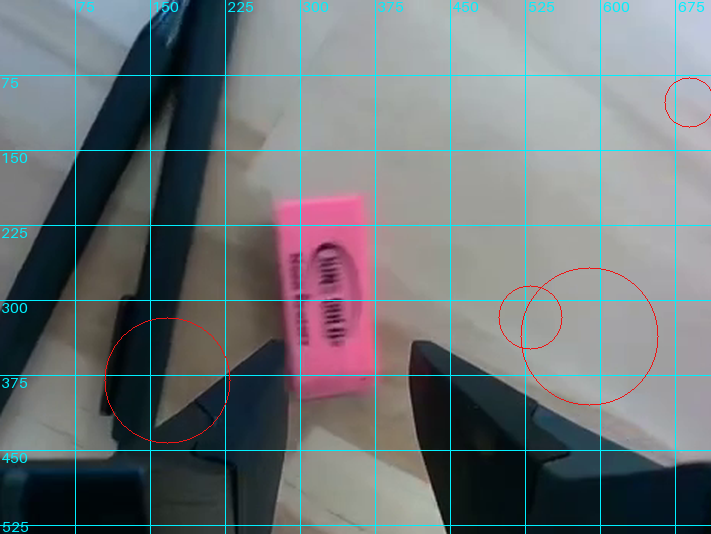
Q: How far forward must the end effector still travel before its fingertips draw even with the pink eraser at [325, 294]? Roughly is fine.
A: 14 millimeters.
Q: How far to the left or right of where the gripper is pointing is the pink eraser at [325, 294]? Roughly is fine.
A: Left 7 millimeters.
